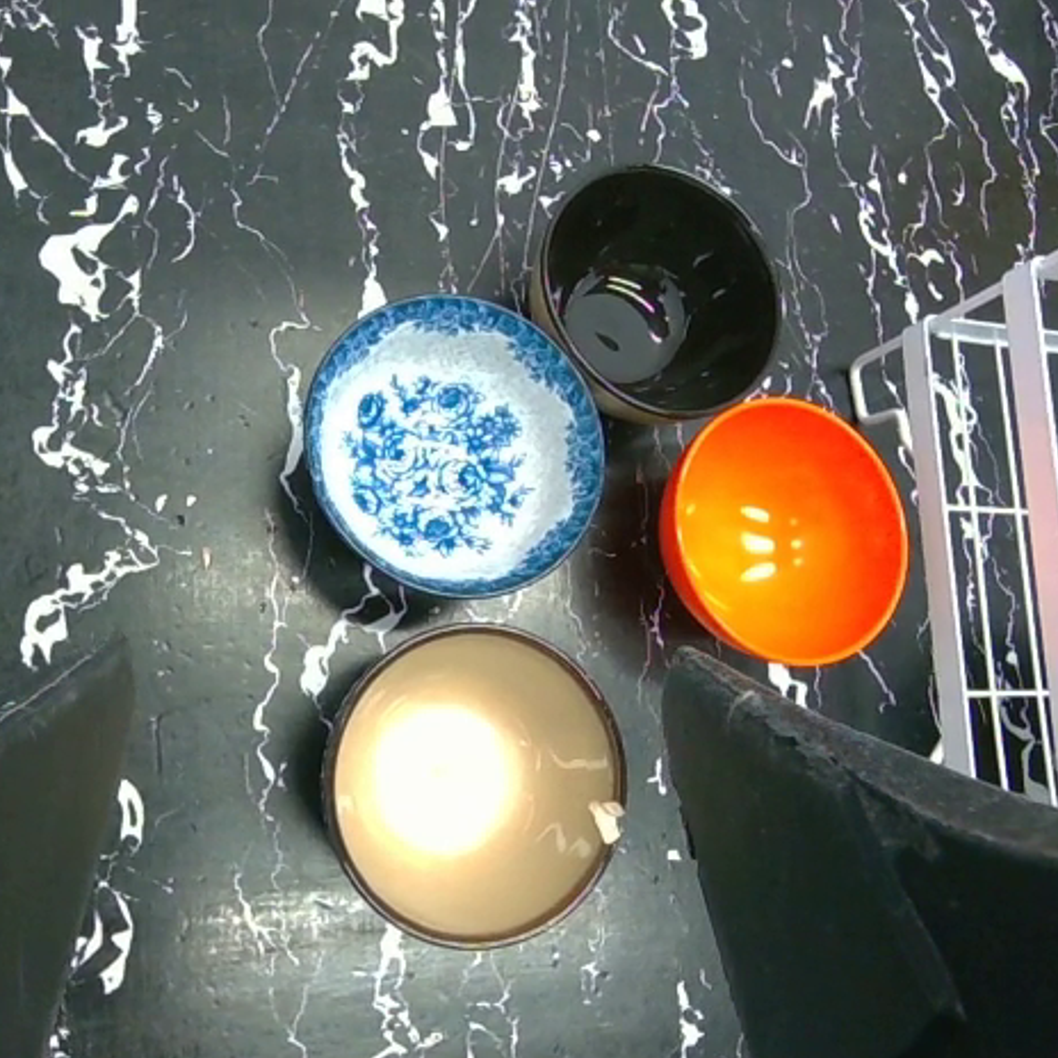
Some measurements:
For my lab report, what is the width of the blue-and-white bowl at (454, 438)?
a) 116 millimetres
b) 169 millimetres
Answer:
a) 116 millimetres
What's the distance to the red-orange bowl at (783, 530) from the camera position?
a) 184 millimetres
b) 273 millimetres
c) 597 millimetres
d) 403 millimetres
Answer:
d) 403 millimetres
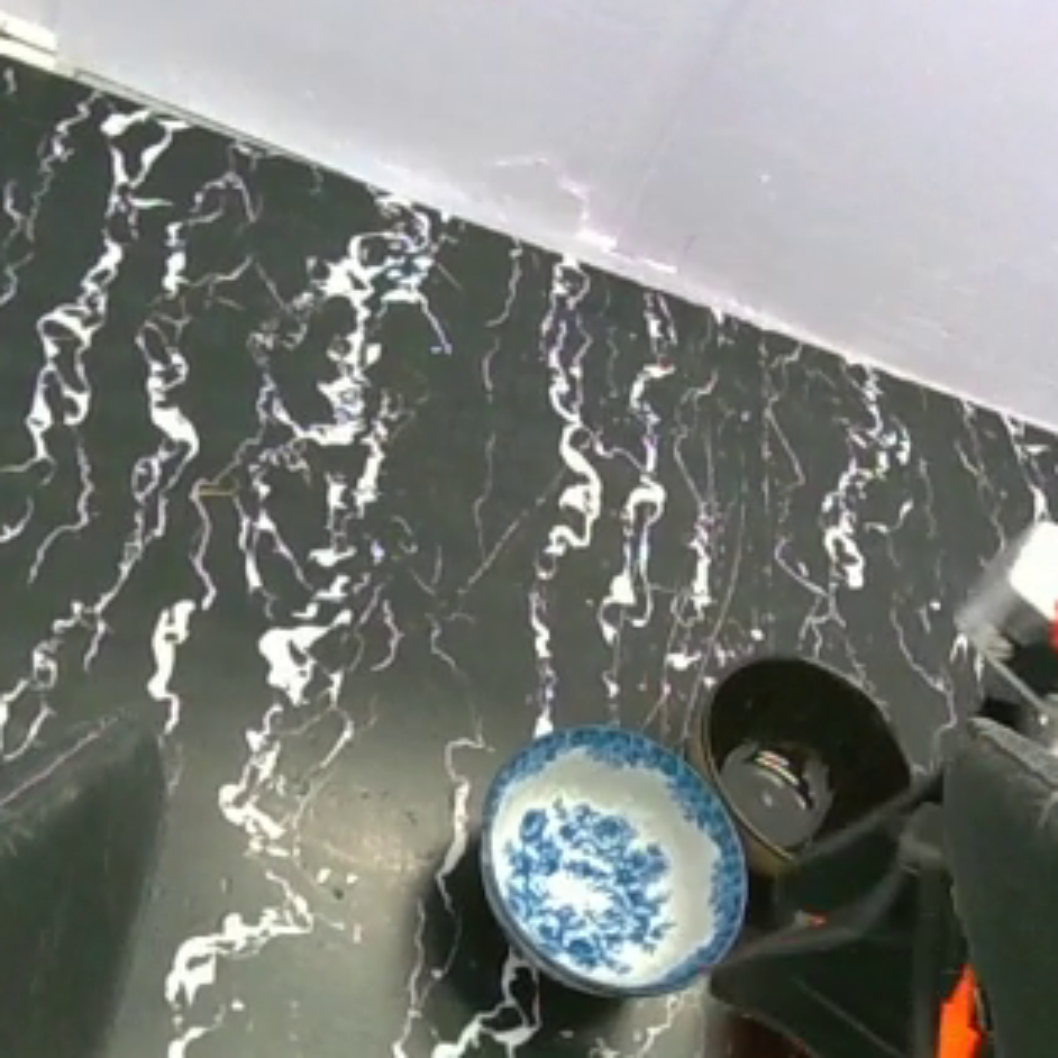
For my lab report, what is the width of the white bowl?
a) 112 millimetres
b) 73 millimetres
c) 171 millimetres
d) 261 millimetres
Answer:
a) 112 millimetres
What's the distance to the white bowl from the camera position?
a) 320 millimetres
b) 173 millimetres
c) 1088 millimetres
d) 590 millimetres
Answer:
d) 590 millimetres
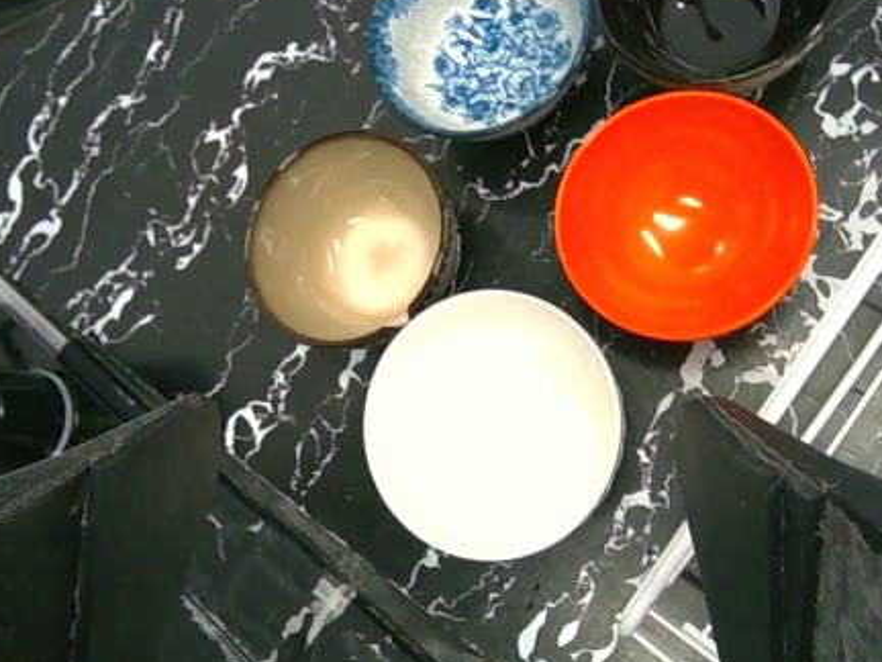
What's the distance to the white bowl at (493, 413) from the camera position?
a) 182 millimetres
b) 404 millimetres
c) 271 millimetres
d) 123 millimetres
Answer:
b) 404 millimetres
